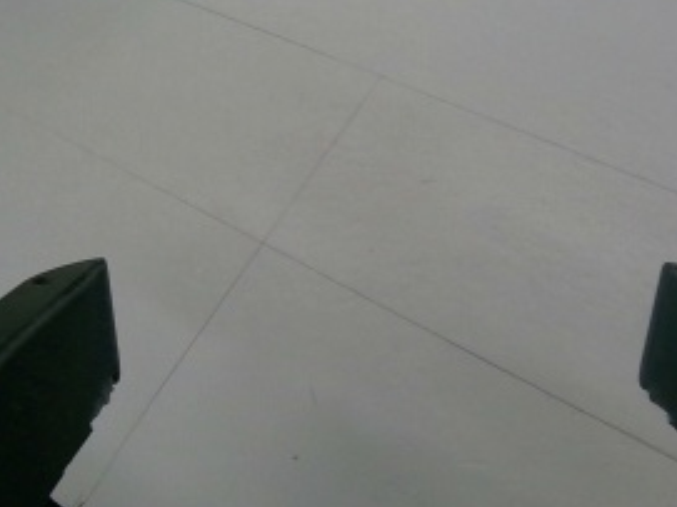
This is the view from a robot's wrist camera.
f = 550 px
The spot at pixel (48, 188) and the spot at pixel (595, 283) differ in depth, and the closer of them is the spot at pixel (595, 283).
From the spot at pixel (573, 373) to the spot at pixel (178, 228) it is 15.1 cm.
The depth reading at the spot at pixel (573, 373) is 17.8 cm.
